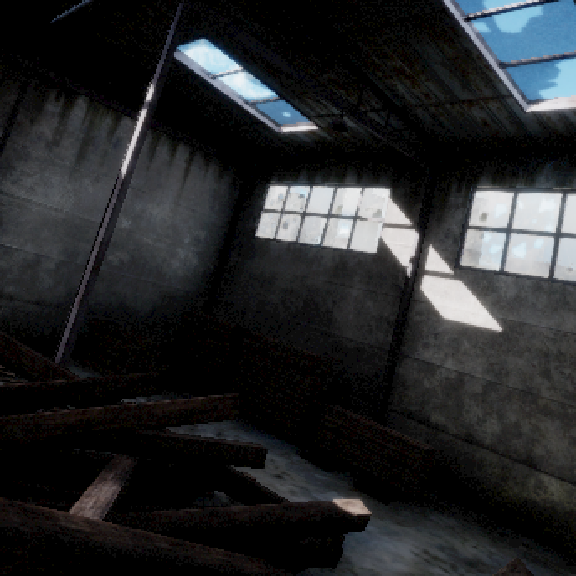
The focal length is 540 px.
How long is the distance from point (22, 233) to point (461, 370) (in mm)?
11966

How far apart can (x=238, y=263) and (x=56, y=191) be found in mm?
6341

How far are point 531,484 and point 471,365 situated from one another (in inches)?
96.9

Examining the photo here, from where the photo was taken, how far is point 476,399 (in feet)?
39.2

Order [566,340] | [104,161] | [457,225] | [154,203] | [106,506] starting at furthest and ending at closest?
[154,203] → [104,161] → [457,225] → [566,340] → [106,506]

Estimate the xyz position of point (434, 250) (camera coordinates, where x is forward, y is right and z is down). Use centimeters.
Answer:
(1333, 368, -99)

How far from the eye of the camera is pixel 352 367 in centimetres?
1450

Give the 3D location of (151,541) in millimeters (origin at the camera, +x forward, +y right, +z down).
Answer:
(3444, -778, 1420)

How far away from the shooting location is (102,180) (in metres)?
16.2

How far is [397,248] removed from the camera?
46.4 feet

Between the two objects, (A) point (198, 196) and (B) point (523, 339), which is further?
(A) point (198, 196)

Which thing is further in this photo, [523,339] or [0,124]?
[0,124]

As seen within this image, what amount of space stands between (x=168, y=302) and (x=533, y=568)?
12.7 meters

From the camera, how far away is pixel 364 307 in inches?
575

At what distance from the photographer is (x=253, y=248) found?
18.5m

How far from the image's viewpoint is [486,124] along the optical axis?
11.6 m

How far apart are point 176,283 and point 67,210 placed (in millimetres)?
4392

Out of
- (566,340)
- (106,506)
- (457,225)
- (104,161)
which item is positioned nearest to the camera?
(106,506)

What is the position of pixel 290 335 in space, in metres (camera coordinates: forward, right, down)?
(16.37, 0.10, 1.30)

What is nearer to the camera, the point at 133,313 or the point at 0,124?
the point at 0,124

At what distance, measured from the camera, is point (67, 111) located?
49.5 ft

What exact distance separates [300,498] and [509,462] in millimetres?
4501

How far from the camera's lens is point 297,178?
17652mm
